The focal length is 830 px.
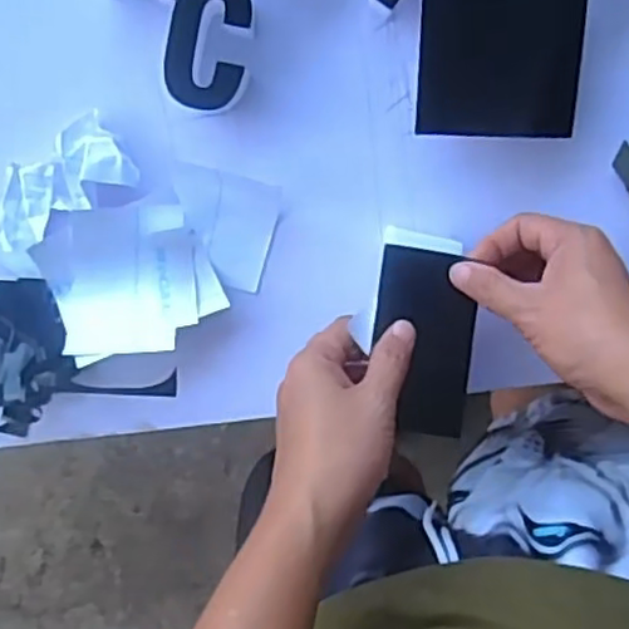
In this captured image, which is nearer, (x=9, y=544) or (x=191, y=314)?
(x=191, y=314)

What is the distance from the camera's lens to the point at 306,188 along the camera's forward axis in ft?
1.868

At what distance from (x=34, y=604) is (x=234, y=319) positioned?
3.497 ft

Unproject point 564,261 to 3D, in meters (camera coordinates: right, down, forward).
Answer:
(0.140, -0.030, 0.464)

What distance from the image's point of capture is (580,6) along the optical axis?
19.89 inches

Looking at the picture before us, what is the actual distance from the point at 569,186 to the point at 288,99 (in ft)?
0.668

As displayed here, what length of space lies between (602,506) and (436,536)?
112mm

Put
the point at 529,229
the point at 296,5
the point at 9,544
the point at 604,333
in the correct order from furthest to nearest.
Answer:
the point at 9,544, the point at 296,5, the point at 529,229, the point at 604,333

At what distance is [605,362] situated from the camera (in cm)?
43.5

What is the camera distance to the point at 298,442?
45.9 cm

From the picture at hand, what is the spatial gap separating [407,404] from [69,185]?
0.889ft

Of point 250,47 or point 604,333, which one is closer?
point 604,333

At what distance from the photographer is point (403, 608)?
0.493m

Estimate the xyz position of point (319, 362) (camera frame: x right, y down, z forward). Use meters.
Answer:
(0.003, 0.027, 0.489)

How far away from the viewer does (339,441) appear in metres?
0.452

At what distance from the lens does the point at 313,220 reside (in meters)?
0.573

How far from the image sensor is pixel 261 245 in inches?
22.69

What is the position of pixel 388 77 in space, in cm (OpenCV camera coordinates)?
(5.1, -16.4, 55.7)

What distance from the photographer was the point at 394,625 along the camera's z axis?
0.486 metres

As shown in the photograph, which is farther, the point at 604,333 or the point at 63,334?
the point at 63,334

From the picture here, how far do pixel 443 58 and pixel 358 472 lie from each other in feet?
0.851

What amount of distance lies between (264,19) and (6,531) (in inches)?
44.71

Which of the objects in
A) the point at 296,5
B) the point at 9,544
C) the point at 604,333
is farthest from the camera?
the point at 9,544
